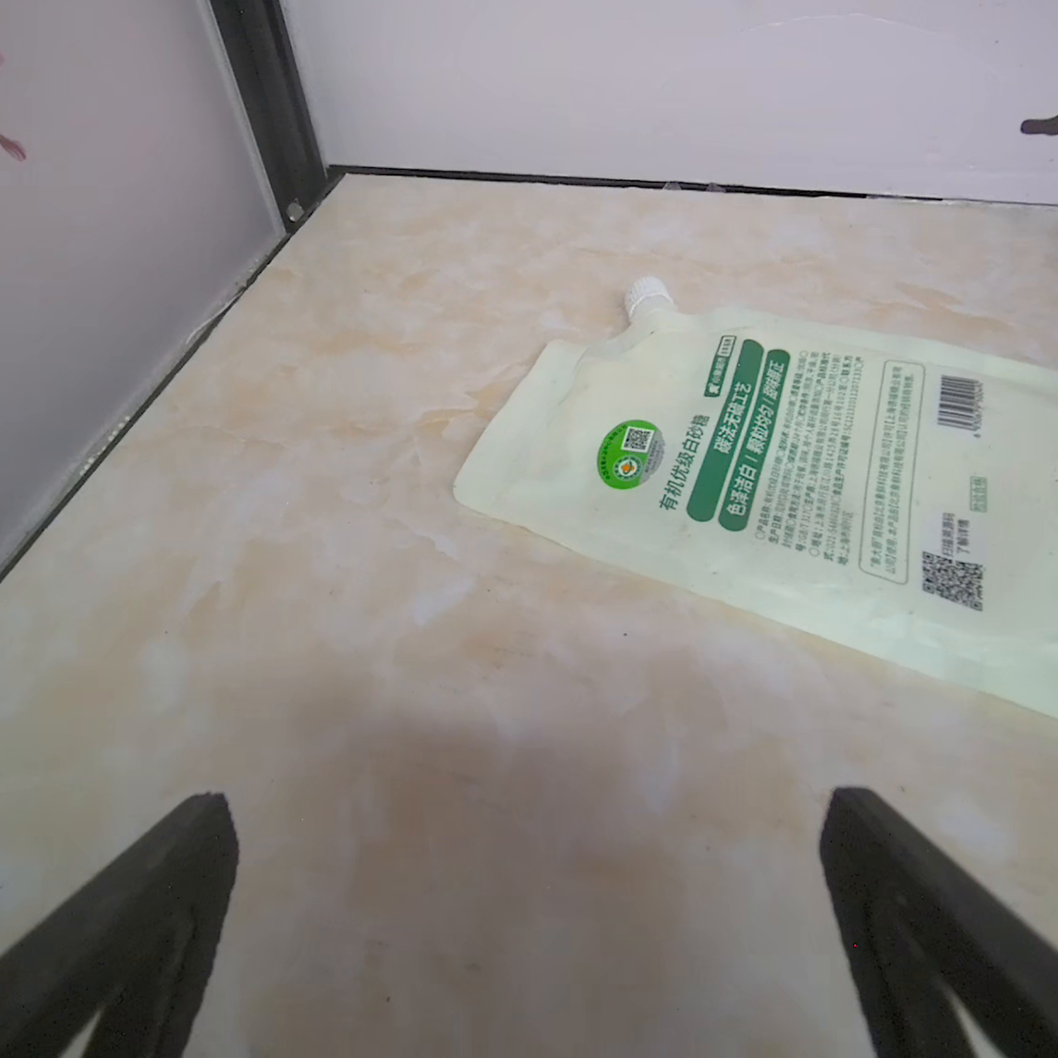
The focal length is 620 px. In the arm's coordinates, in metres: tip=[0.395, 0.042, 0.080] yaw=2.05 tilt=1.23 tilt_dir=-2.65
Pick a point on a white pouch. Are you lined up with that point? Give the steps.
White pouch: at (903, 493)
Going straight down, the gripper lands at: (531, 934)
Error right in the picture ~ 0.126 m
Error up in the picture ~ 0.108 m
Picture right, in the arm's axes = (cos(yaw), sin(yaw)) = (cos(2.05), sin(2.05)) = (-0.461, 0.887)
Picture up, in the arm's axes = (-sin(yaw), cos(yaw)) = (-0.887, -0.461)
Move = error right * picture right + error up * picture up = 0.126 * (-0.461, 0.887) + 0.108 * (-0.887, -0.461) = (-0.154, 0.062) m
New position = tip + move = (0.395, 0.042) + (-0.154, 0.062) = (0.241, 0.104) m
Distance to move = sqrt((-0.154)**2 + 0.062**2) = 0.166 m
Lined up (within 0.02 m)? 0.166 >= 0.02, so no
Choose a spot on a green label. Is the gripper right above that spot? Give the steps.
Green label: at (718, 459)
Going straight down, the gripper lands at: (531, 934)
Error right in the picture ~ 0.069 m
Error up in the picture ~ 0.125 m
Picture right, in the arm's axes = (cos(yaw), sin(yaw)) = (cos(2.05), sin(2.05)) = (-0.461, 0.887)
Picture up, in the arm's axes = (-sin(yaw), cos(yaw)) = (-0.887, -0.461)
Move = error right * picture right + error up * picture up = 0.069 * (-0.461, 0.887) + 0.125 * (-0.887, -0.461) = (-0.143, 0.004) m
New position = tip + move = (0.395, 0.042) + (-0.143, 0.004) = (0.252, 0.046) m
Distance to move = sqrt((-0.143)**2 + 0.004**2) = 0.143 m
Lined up (within 0.02 m)? 0.143 >= 0.02, so no
